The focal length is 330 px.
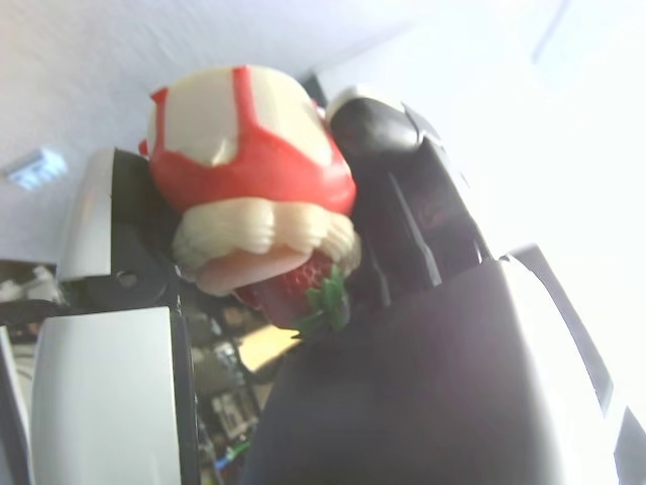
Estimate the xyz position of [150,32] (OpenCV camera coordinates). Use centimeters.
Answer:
(-10.6, -12.2, 17.7)

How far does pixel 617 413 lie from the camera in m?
0.491

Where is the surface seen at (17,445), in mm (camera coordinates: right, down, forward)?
(-444, 254, 431)

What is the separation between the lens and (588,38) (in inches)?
11.62

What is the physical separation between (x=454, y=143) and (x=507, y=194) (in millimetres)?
50

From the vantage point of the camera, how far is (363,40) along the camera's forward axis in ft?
0.804

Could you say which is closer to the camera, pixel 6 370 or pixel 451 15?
pixel 451 15

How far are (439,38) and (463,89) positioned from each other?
4.4cm

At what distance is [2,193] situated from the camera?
0.241 m

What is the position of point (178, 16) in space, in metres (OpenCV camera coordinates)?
(-0.089, -0.129, 0.175)

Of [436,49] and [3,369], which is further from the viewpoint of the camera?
[3,369]

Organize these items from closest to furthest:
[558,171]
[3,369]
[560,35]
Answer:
[558,171], [560,35], [3,369]

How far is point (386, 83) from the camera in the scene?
0.805 ft

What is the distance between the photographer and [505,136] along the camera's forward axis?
0.228 m

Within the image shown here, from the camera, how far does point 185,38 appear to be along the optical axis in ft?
0.620

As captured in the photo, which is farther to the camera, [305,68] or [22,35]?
[305,68]

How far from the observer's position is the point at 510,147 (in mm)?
227

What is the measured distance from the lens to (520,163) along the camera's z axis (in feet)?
0.734

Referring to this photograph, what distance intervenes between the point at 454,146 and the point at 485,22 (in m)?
0.097

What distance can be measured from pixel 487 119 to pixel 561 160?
5.6 centimetres

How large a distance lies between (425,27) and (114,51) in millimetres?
206

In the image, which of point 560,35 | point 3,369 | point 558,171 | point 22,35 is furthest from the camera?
point 3,369

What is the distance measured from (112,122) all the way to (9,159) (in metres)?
0.071
